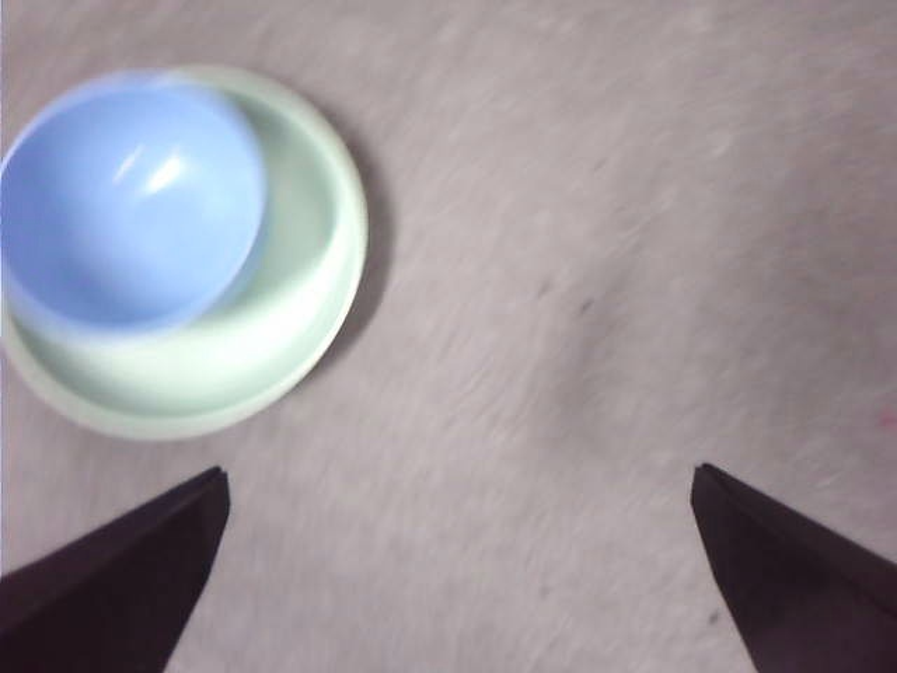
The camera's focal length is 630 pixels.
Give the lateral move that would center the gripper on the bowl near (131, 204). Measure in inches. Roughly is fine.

left by 7 in

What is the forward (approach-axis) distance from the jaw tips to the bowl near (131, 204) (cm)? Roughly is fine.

26 cm

